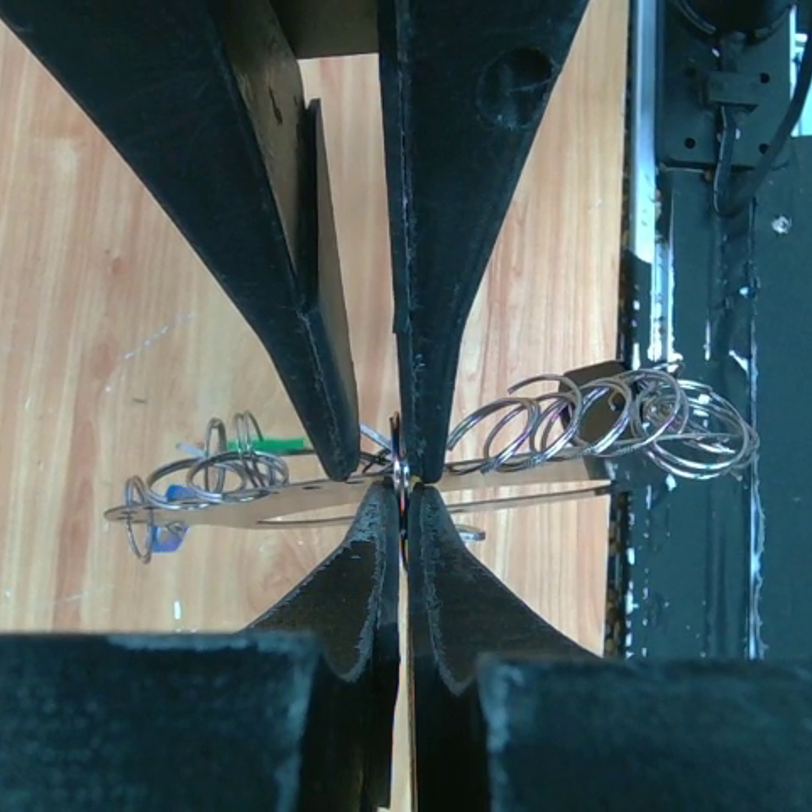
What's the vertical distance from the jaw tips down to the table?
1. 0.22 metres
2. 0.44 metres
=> 1
